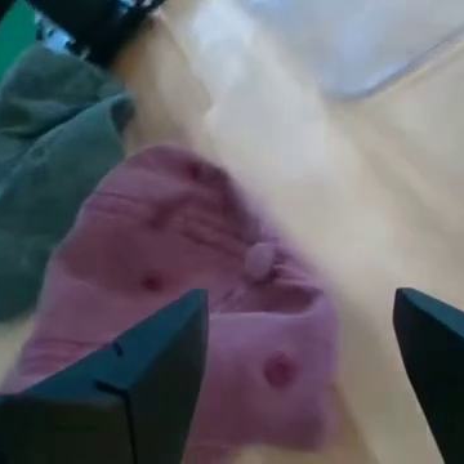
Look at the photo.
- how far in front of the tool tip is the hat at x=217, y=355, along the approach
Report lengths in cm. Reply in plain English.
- The approach-axis offset between the TCP and the hat at x=217, y=355 is 2.9 cm.
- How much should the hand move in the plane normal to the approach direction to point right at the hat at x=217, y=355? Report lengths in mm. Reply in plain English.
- In the gripper frame, pointing the fingers straight at the hat at x=217, y=355 calls for a shift of 29 mm to the left and 38 mm down.
